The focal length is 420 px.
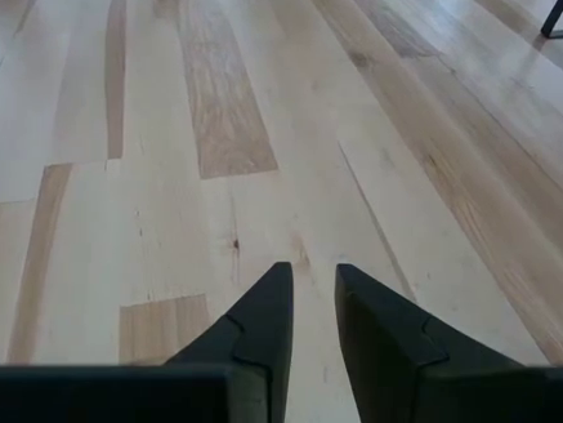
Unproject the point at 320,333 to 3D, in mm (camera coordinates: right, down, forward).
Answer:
(17, 53, 182)

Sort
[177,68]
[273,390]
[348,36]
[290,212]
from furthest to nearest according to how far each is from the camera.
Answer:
[348,36] → [177,68] → [290,212] → [273,390]

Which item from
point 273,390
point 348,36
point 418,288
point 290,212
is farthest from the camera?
point 348,36

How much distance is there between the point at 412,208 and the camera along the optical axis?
0.234 meters

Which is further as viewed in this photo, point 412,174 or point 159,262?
point 412,174

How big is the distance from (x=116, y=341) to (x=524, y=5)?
0.506 metres

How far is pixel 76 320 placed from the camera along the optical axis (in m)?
0.179

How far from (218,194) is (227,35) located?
0.611ft

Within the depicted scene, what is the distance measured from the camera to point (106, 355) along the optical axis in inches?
6.70

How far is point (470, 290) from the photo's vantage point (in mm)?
201

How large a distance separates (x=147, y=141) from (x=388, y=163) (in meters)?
0.150

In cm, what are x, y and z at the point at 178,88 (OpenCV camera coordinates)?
(-7.4, -8.9, 29.9)

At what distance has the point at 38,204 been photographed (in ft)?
0.722

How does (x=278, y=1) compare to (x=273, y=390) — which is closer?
(x=273, y=390)

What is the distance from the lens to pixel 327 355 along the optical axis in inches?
6.92

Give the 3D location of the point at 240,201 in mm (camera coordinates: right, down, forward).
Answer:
(-23, -5, 230)

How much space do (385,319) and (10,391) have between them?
0.186 feet

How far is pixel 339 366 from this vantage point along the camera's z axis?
0.173 meters

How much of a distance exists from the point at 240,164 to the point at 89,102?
0.121 m

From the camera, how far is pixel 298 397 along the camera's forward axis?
0.164m

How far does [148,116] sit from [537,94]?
292 millimetres

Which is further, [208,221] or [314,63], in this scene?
[314,63]

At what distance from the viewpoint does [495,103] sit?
1.016 feet
